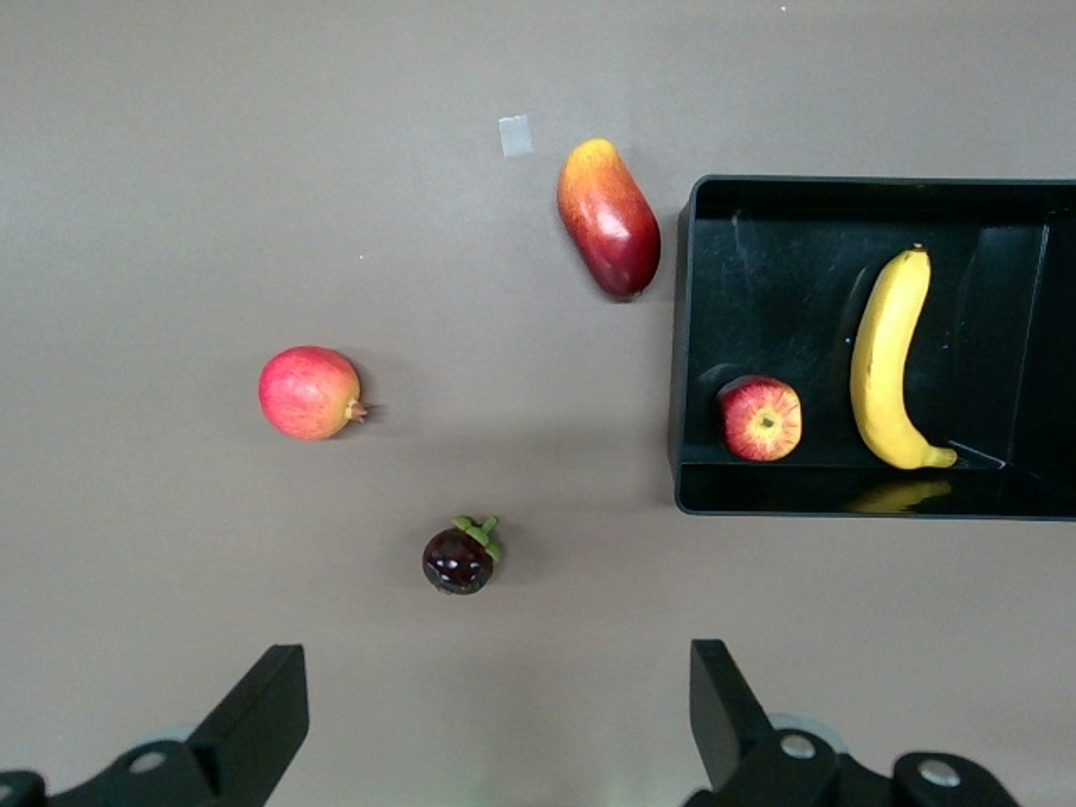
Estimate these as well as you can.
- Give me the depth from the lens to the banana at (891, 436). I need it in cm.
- 53.7 centimetres.
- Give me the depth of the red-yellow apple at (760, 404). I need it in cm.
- 50.4 centimetres.
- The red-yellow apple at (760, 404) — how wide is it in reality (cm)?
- 5.9 centimetres.
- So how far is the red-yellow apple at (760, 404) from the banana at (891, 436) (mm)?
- 128 millimetres.
